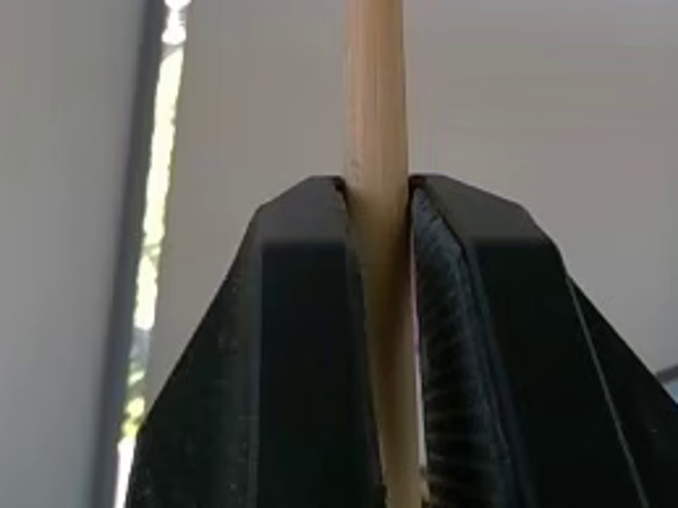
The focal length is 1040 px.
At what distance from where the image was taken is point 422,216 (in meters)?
0.094

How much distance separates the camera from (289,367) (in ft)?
0.221

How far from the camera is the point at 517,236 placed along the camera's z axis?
0.264 feet

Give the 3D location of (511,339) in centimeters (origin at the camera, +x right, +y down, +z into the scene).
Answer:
(1.2, 0.6, 7.2)

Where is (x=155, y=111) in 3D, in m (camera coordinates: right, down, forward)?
(-0.155, -0.120, 0.863)

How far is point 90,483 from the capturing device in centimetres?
90.8

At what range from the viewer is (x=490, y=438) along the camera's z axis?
2.66 inches

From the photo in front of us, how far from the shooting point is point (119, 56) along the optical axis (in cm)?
81.5

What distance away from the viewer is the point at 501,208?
8.8 cm

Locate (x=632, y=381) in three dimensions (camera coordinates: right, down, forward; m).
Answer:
(0.019, 0.008, 0.071)

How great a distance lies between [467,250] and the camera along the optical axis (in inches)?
3.13

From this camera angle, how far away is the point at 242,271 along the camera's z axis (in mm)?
77
